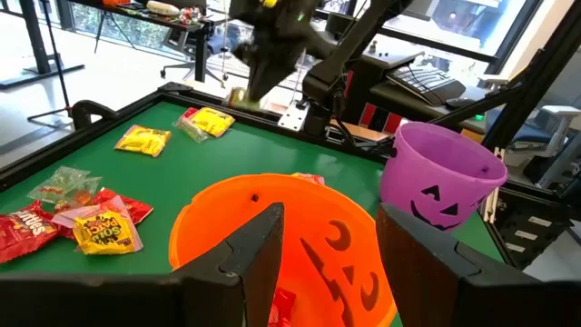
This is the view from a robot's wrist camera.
Tell me which of the point at (564, 24) and the point at (535, 234) is more distant from the lens. point at (535, 234)
How far is the point at (551, 108) from where the picture was taken? (in cm) 210.0
Would you say the point at (120, 197) lies more than 85 cm from where the camera is? Answer yes or no. no
depth from camera for the point at (170, 192)
(in cm) 43.9
What distance is the point at (150, 60) from the camera at? (in cm) 325.8
